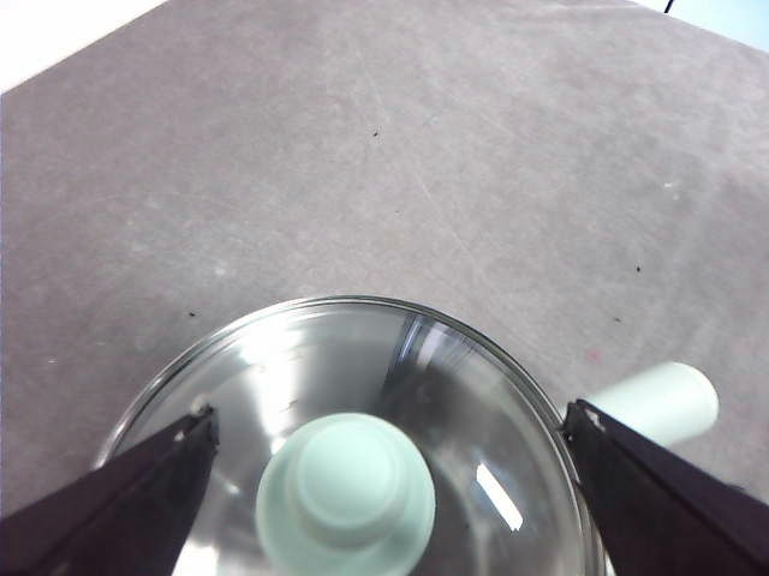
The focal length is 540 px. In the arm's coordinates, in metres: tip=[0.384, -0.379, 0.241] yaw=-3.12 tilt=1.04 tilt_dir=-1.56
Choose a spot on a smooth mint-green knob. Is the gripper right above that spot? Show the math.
Smooth mint-green knob: pixel (345, 498)
Spot straight below the gripper: (397, 459)
Offset right in the picture ≈ -0.013 m
Offset up in the picture ≈ -0.010 m
Picture right, in the arm's axes = (cos(yaw), sin(yaw)) = (cos(-3.12), sin(-3.12)) = (-1.000, -0.022)
Picture up, in the arm's axes = (-sin(yaw), cos(yaw)) = (0.022, -1.000)
Move = offset right · picture right + offset up · picture up = -0.013 · (-1.000, -0.022) + (-0.010) · (0.022, -1.000) = (0.013, 0.010) m
Goal = tip + move = (0.384, -0.379) + (0.013, 0.010) = (0.397, -0.369) m
Distance to move = √(0.013² + 0.010²) = 0.016 m
Lined up (within 0.02 m)? 0.016 < 0.02, so yes
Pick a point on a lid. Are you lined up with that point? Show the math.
Lid: pixel (303, 360)
Spot straight below the gripper: (397, 459)
Offset right in the picture ≈ -0.034 m
Offset up in the picture ≈ 0.051 m
Picture right, in the arm's axes = (cos(yaw), sin(yaw)) = (cos(-3.12), sin(-3.12)) = (-1.000, -0.022)
Picture up, in the arm's axes = (-sin(yaw), cos(yaw)) = (0.022, -1.000)
Move = offset right · picture right + offset up · picture up = -0.034 · (-1.000, -0.022) + 0.051 · (0.022, -1.000) = (0.035, -0.050) m
Goal = tip + move = (0.384, -0.379) + (0.035, -0.050) = (0.419, -0.429) m
Distance to move = √(0.035² + (-0.050)²) = 0.061 m
Lined up (within 0.02 m)? 0.061 ≥ 0.02, so no
